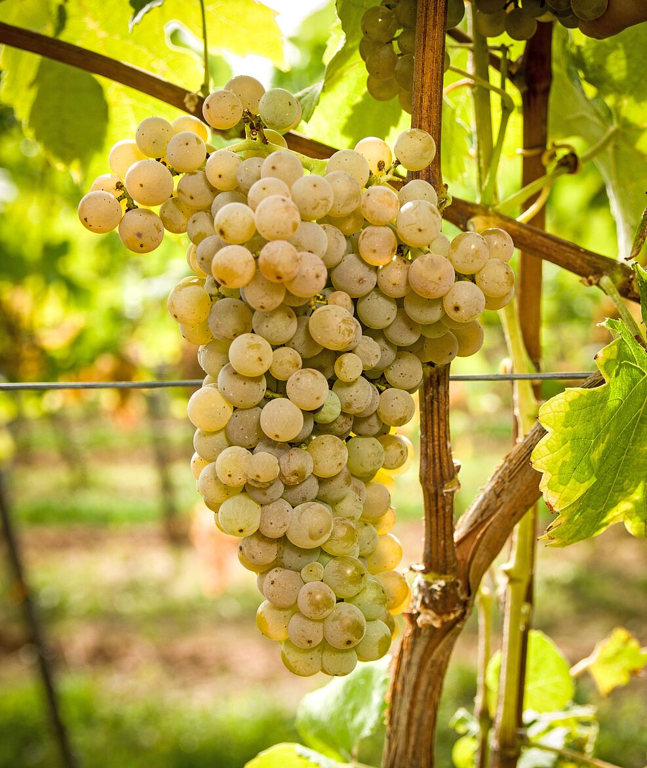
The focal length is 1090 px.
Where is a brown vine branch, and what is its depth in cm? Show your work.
Location: (500, 507)
Edges: (459, 576), (594, 373)
Size in the image = sqrt((594 - 459)^2 + (576 - 373)^2) = 244 px
Real size: about 8.5 cm
Distance from the camera = focal length * real size / size in the image = 1090 * 8.5 / 244 = 38.0 cm
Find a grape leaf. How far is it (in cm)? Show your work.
Location: (70, 111)
Edges: (57, 61), (82, 164)
Size in the image = sqrt((82 - 57)^2 + (164 - 61)^2) = 106 px
Real size: about 4.7 cm
Distance from the camera = focal length * real size / size in the image = 1090 * 4.7 / 106 = 48.3 cm
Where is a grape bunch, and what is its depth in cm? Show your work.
Location: (305, 349)
Edges: (268, 90), (351, 667)
Size in the image = sqrt((351 - 268)^2 + (667 - 90)^2) = 583 px
Real size: about 17.5 cm
Distance from the camera = focal length * real size / size in the image = 1090 * 17.5 / 583 = 32.7 cm
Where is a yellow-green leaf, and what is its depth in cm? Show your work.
Location: (538, 677)
Edges: (486, 673), (571, 678)
Size in the image = sqrt((571 - 486)^2 + (678 - 673)^2) = 85 px
Real size: about 4.1 cm
Distance from the camera = focal length * real size / size in the image = 1090 * 4.1 / 85 = 52.6 cm
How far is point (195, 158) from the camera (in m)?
0.33
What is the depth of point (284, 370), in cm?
32.4
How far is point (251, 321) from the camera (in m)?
0.33
